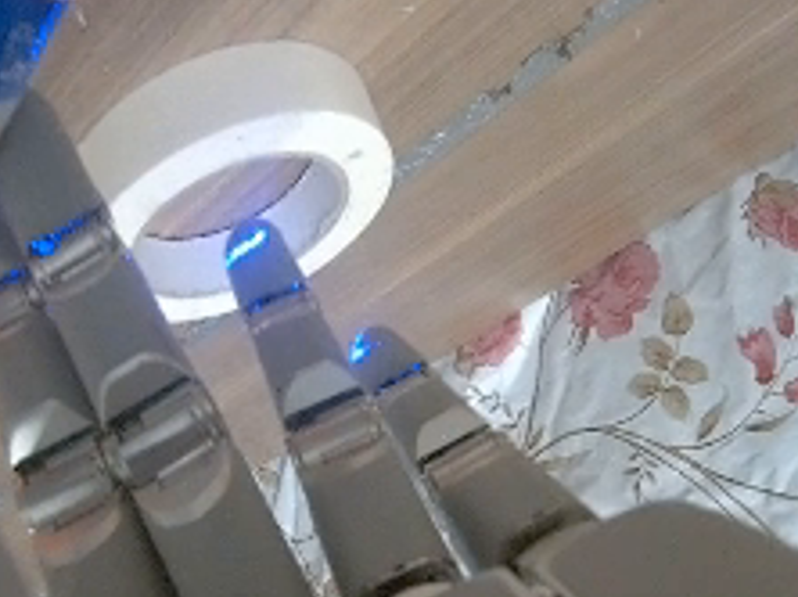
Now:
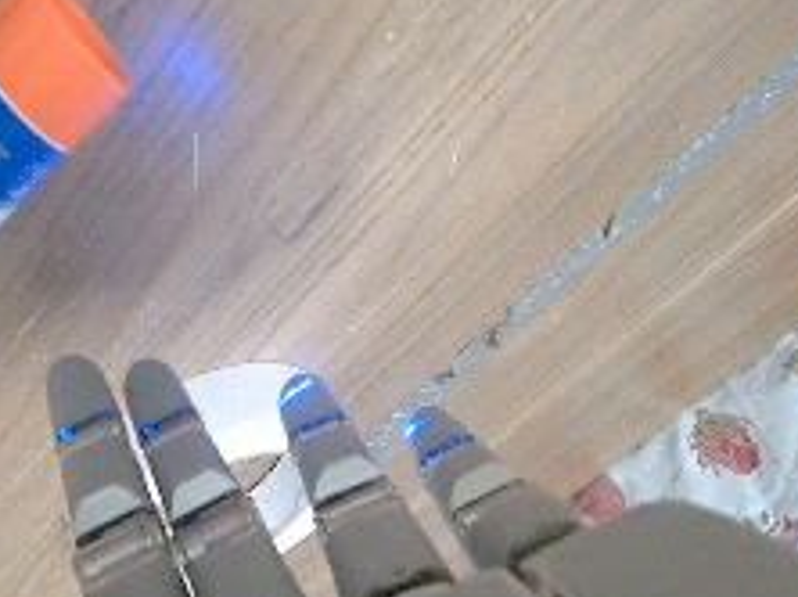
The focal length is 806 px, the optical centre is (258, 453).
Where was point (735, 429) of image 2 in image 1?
[795, 200]
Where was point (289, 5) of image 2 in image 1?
out of view
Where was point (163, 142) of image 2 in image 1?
out of view
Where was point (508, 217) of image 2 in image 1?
out of view
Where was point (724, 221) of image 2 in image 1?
out of view
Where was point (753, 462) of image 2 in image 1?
out of view
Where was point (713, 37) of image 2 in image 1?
out of view
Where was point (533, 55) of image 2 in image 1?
out of view
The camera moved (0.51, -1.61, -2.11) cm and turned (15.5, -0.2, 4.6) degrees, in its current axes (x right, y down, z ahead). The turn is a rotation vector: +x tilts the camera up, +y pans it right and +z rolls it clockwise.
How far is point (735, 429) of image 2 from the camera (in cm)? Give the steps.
Same point in image 1: (795, 200)
Lens distortion: small, but non-square pixels can throw off triangulation
Depth by eye ≈ 50.6 cm
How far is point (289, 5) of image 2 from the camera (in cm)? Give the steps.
Same point in image 1: out of view, so can't triangulate
Depth by eye ≈ 18.3 cm
